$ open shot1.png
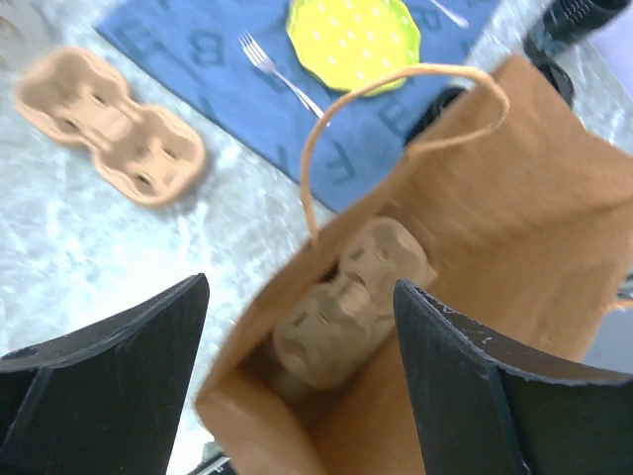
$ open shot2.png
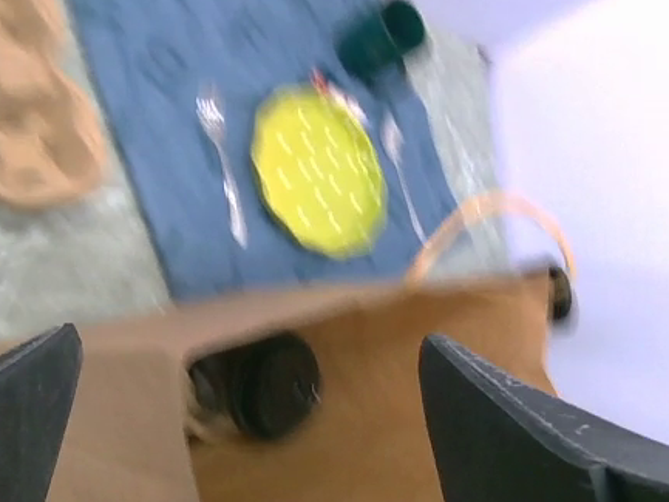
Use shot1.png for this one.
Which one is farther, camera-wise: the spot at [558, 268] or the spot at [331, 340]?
The spot at [331, 340].

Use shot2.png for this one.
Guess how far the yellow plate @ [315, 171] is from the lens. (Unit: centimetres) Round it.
Roughly 71 cm.

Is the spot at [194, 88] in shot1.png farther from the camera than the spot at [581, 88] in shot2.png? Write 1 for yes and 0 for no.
0

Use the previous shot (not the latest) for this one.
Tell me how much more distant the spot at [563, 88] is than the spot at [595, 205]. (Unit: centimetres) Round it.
Roughly 24 cm.

